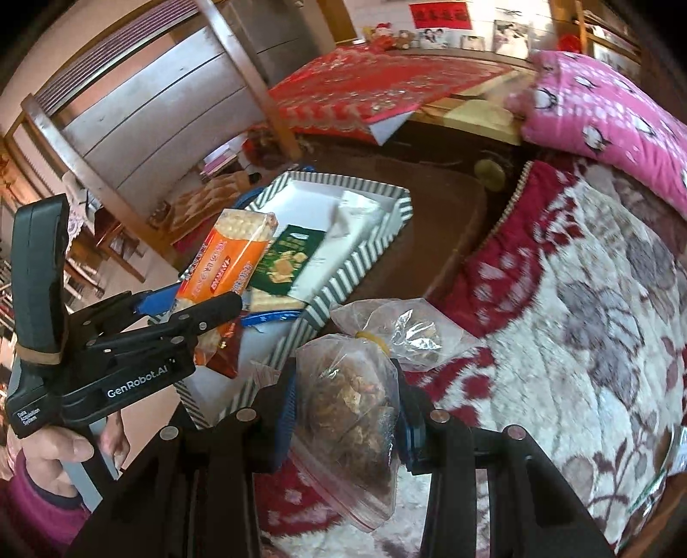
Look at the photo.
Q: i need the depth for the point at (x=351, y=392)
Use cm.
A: Around 9.8cm
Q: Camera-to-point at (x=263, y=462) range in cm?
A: Around 6.1cm
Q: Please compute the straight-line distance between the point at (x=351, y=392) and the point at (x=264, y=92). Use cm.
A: Around 50.9cm
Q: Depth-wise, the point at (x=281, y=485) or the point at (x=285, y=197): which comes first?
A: The point at (x=281, y=485)
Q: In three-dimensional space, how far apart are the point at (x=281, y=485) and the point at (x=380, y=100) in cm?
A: Around 77.1cm
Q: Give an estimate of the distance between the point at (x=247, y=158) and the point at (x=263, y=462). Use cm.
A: Around 176.9cm
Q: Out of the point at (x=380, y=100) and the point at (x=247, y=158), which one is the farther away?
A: The point at (x=247, y=158)
